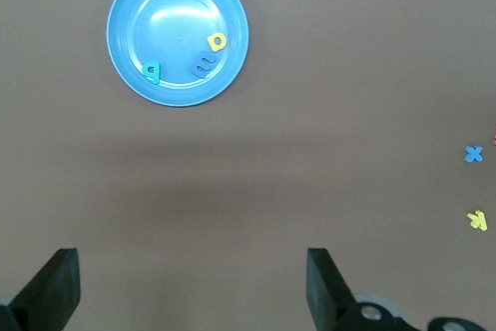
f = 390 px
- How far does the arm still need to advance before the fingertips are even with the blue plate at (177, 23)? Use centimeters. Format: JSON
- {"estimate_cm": 40.2}
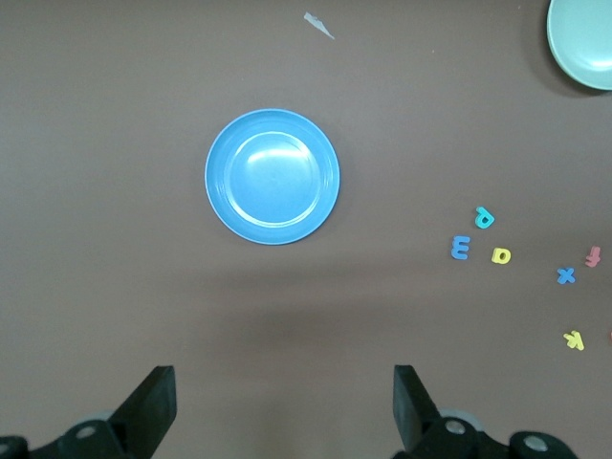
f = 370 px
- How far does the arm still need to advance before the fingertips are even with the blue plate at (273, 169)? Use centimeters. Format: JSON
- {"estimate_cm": 40.6}
